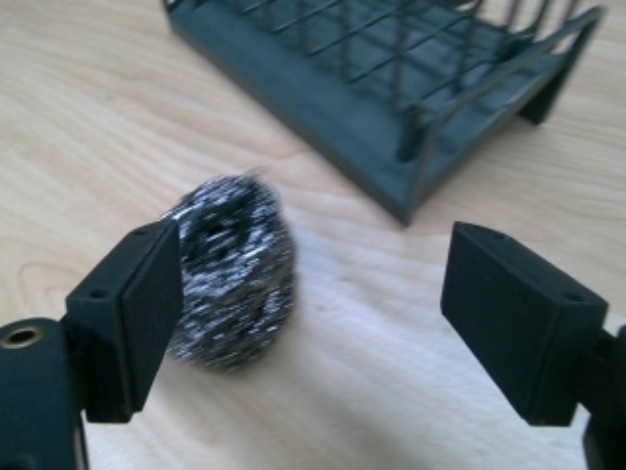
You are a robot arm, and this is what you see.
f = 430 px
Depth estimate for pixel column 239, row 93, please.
approx. 0.248 m

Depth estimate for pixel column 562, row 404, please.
approx. 0.077 m

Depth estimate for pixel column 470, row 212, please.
approx. 0.189 m

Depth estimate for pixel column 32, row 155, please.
approx. 0.231 m

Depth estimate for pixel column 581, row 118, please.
approx. 0.217 m

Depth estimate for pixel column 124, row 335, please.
approx. 0.068 m

